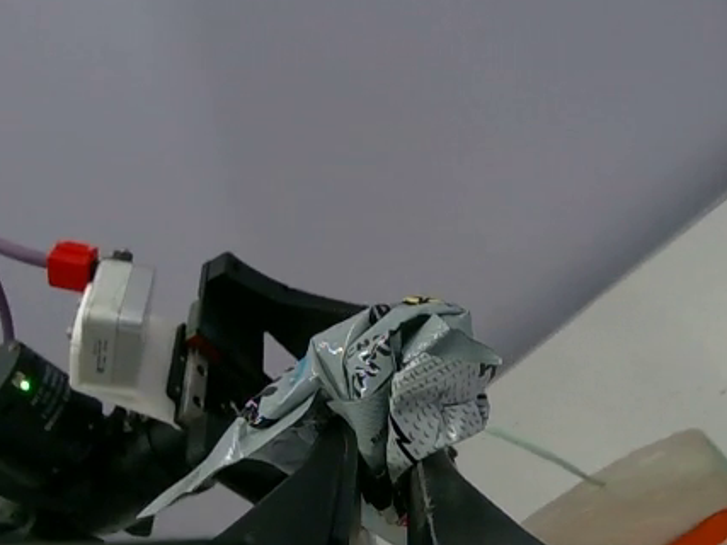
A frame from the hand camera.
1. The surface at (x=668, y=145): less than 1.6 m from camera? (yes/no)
yes
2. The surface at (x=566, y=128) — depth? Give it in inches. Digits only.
29.9
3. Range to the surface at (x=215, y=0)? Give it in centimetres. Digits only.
62.6
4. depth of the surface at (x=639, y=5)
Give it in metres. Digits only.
0.710
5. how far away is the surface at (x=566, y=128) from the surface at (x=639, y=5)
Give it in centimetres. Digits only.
14.1
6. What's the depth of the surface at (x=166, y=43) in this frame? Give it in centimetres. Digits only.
63.5
